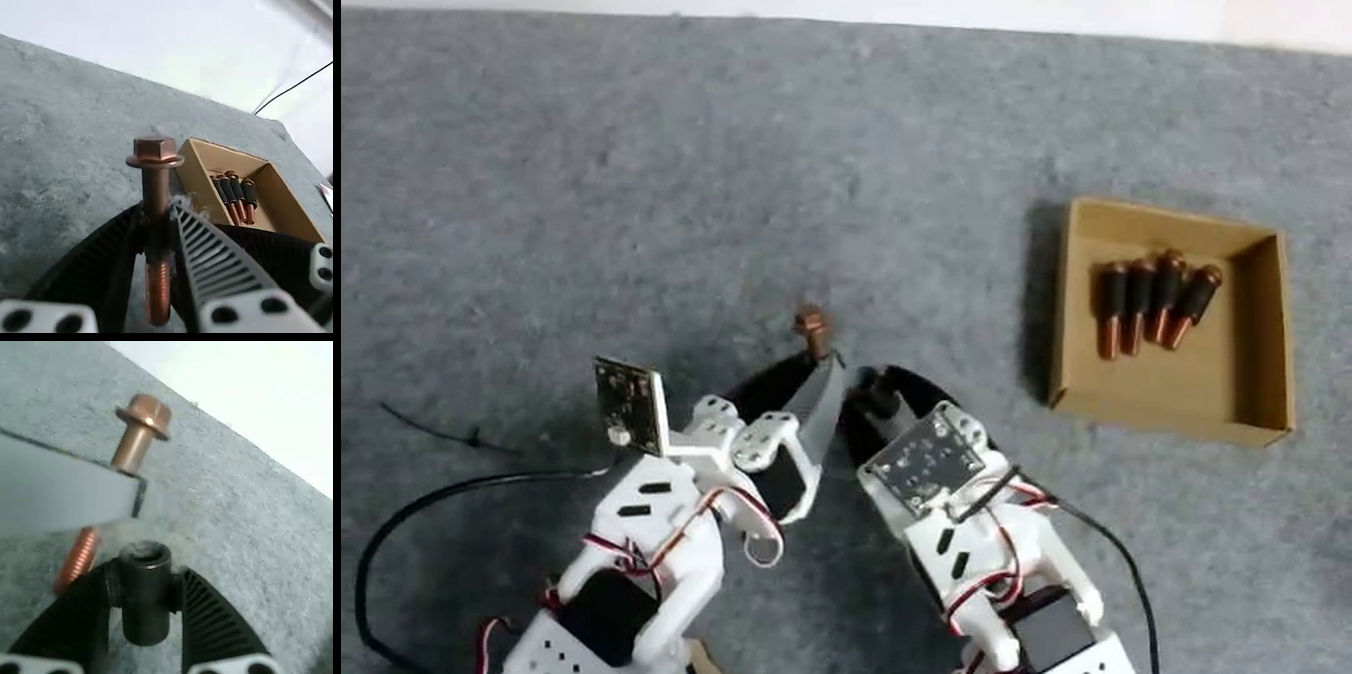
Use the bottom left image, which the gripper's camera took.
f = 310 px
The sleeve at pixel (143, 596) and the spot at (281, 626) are 18.2 cm apart.
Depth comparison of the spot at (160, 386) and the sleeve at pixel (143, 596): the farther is the spot at (160, 386).
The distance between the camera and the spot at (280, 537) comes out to 32.8 cm.
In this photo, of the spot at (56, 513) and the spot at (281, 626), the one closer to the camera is the spot at (56, 513).
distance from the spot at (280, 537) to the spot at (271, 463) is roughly 14.5 cm
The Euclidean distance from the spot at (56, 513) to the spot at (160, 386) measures 45.9 cm.
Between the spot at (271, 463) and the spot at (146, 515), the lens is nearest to the spot at (146, 515).
